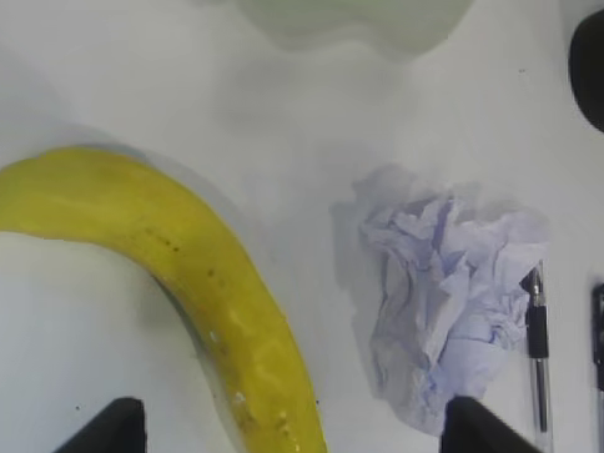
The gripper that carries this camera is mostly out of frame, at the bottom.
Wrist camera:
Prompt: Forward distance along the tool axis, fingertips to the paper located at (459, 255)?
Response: Approx. 0.158 meters.

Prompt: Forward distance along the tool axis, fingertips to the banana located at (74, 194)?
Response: Approx. 0.106 meters.

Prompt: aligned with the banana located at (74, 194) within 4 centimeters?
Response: No.

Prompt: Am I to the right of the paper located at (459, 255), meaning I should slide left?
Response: No.

